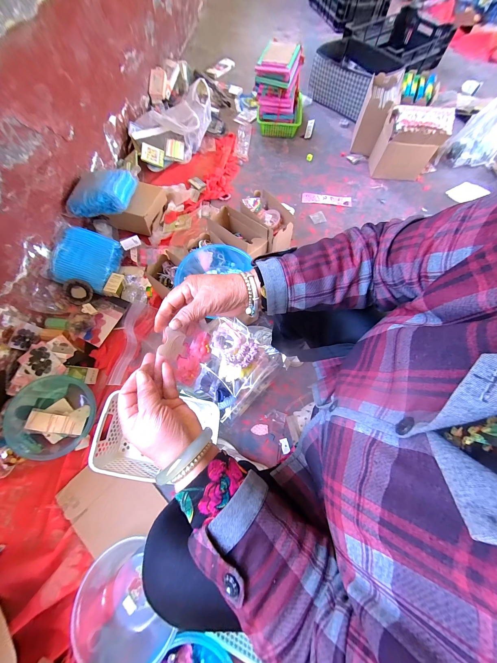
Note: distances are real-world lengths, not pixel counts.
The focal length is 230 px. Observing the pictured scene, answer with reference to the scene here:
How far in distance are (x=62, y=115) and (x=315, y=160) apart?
111.4 centimetres

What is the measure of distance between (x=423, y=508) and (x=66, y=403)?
895 mm

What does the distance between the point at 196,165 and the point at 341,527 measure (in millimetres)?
1505

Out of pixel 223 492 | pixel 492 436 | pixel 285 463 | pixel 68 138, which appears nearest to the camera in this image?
pixel 492 436

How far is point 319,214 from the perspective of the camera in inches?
42.37

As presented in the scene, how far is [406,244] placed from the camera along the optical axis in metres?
0.261

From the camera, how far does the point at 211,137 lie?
50.44 inches

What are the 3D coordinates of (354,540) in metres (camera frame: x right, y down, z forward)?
(0.090, 0.177, 0.193)

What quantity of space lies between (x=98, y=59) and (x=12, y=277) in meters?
1.006

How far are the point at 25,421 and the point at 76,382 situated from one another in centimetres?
18.3

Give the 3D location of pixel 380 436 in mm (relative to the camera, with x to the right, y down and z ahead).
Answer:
(121, 96, 209)

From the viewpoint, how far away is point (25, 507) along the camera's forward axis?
637 mm

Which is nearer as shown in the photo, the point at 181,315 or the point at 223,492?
the point at 223,492

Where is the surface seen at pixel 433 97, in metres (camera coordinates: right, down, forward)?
(0.888, -1.120, 1.091)

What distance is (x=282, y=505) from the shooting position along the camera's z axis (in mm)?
270

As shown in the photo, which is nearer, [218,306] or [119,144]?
[218,306]

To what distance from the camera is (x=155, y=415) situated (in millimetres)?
241

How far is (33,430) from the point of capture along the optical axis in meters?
0.662

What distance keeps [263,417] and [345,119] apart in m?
1.739

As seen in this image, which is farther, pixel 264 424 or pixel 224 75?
pixel 224 75

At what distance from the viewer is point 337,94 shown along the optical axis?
1392 millimetres

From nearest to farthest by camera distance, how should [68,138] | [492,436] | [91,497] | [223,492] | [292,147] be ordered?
[492,436] → [223,492] → [91,497] → [68,138] → [292,147]

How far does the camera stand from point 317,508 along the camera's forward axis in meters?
0.323
